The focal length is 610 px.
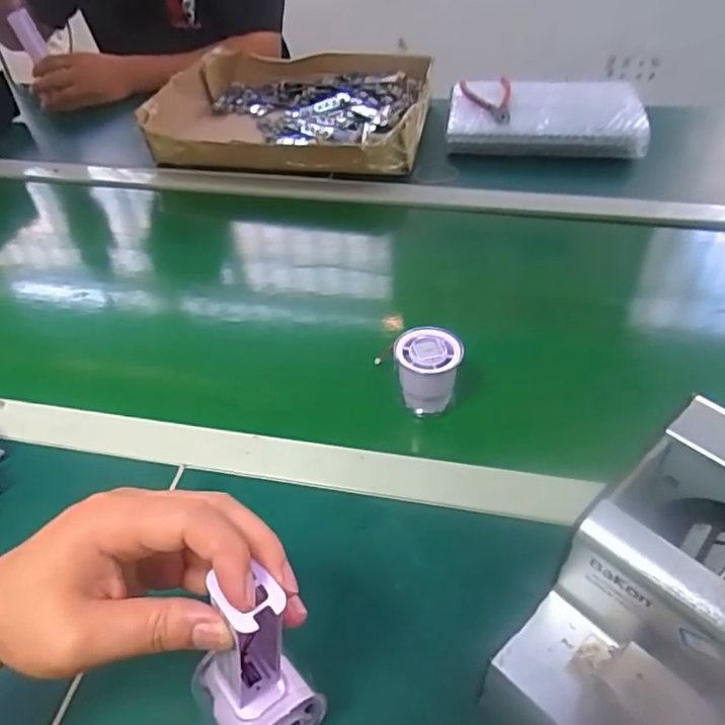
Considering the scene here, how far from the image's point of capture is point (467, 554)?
1.436 feet

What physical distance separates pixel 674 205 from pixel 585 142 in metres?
0.15

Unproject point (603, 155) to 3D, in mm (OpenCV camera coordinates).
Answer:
(333, -285, 841)

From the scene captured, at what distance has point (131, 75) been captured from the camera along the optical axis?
1.03 metres

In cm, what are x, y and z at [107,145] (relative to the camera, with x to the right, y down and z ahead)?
(-38.8, -33.1, 93.0)

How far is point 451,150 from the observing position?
0.87 m

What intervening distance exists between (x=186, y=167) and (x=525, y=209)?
18.69 inches

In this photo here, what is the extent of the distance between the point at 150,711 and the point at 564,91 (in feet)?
3.08

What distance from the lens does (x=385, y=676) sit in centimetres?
38.5

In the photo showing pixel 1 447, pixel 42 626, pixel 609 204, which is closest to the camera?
pixel 42 626

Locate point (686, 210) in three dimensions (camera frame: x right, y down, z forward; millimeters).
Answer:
(403, -190, 761)

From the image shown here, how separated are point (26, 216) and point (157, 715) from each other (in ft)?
2.95

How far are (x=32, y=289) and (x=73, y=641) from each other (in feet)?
8.48

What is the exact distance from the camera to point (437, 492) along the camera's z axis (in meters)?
0.48

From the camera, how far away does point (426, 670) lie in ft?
1.26

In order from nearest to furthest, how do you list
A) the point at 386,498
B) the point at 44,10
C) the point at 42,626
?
the point at 42,626 → the point at 386,498 → the point at 44,10

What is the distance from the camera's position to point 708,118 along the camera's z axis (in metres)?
0.95

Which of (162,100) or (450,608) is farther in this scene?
(162,100)

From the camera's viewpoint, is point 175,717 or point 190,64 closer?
point 175,717

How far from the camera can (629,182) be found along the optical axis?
811 mm

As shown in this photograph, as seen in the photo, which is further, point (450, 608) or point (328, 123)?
point (328, 123)

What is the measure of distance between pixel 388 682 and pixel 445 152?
0.71 meters

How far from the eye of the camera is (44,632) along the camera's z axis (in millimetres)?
256
